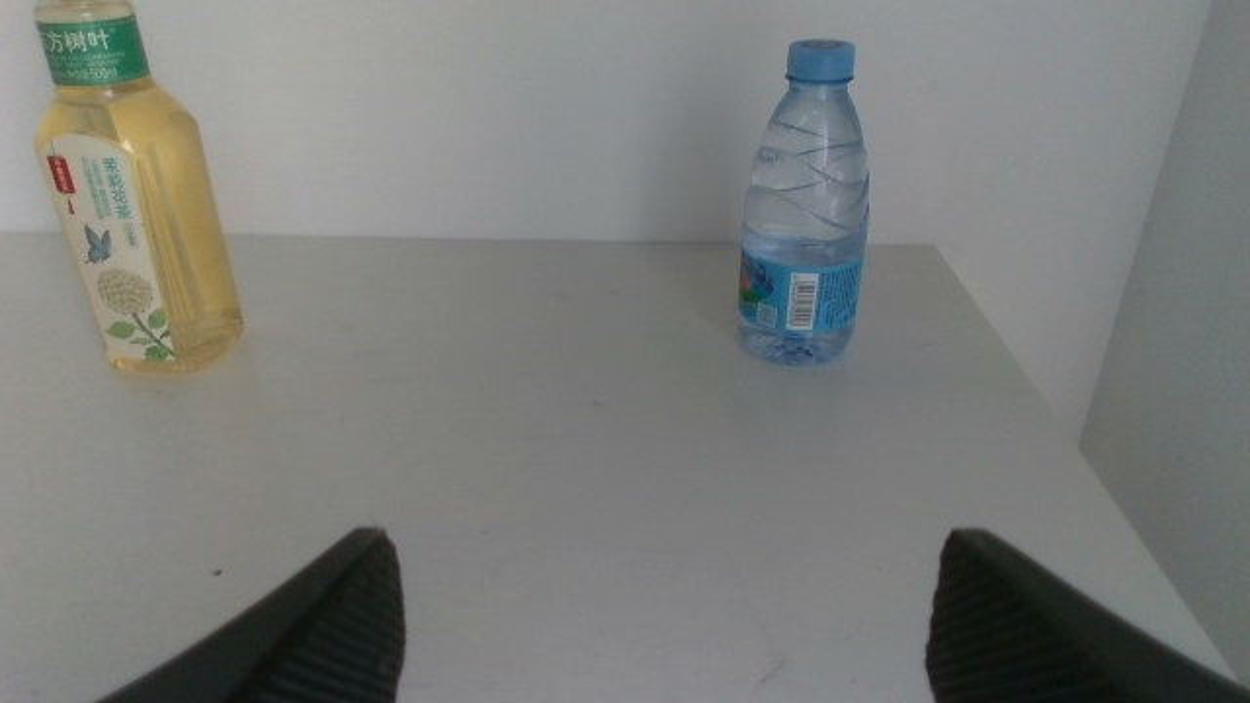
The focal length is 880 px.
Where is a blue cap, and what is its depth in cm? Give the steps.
Position in the image: (823, 57)
Opposite edges: (790, 60), (854, 60)
Span in pixels = 854 - 790 = 64 px
Physical span ~ 3.0 cm
Distance = focal length * physical span / span in pixels = 880 * 3.0 / 64 = 41.2 cm
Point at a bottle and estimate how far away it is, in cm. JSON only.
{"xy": [120, 149], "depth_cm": 41.2}
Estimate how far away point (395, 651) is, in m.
0.114
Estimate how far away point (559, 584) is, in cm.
34.3
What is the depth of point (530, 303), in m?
0.560
